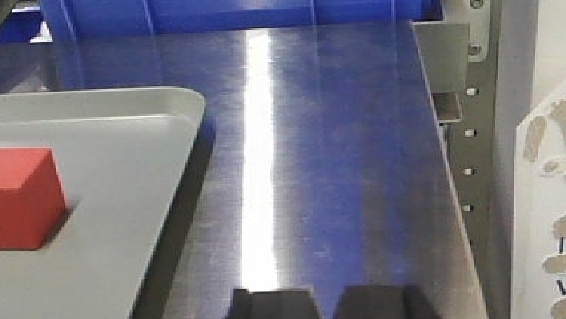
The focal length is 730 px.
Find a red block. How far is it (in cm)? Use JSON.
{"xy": [8, 201], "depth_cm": 33.6}
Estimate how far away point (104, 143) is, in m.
0.448
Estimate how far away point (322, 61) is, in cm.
52.0
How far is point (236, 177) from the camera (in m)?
0.397
